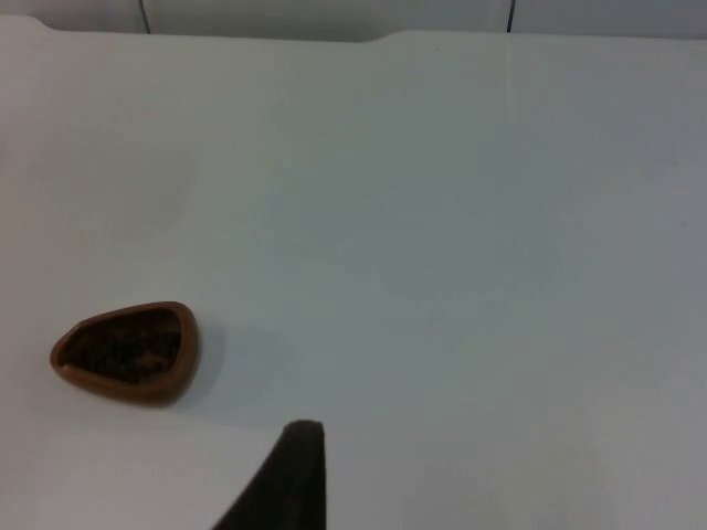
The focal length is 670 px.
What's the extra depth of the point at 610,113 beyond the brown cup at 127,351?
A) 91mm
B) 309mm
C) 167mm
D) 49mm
C
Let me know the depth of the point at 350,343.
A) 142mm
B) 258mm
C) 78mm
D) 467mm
D
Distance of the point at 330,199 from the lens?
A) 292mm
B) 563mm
B
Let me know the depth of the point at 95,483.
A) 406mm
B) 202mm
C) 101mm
A
